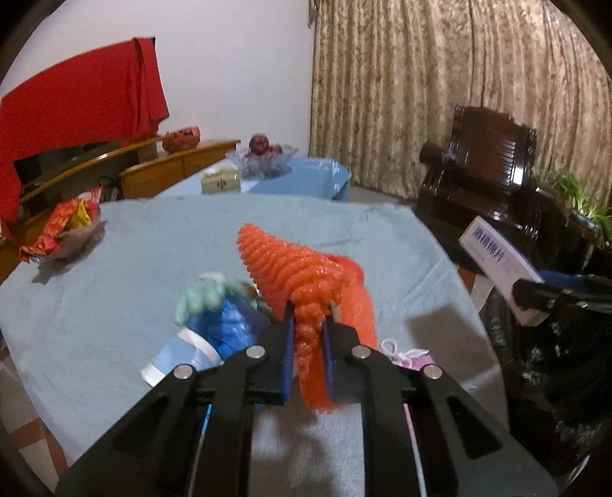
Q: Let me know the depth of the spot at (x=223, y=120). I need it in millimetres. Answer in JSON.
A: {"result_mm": 1634}
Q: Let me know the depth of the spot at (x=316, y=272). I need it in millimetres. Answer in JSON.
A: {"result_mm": 124}
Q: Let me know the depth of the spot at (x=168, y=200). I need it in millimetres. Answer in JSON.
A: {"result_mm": 617}
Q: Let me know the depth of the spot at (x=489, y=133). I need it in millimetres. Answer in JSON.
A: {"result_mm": 1185}
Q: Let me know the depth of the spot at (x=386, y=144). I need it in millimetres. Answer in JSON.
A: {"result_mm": 1989}
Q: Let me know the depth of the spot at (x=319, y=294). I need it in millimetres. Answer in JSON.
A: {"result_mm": 115}
